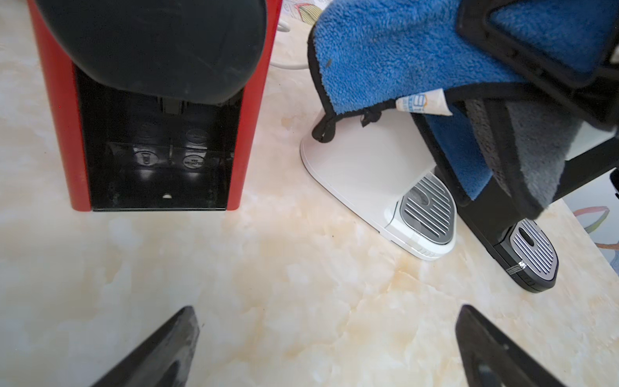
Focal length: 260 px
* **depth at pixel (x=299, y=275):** 8.9 inches.
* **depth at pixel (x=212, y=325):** 7.3 inches.
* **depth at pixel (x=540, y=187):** 4.6 inches.
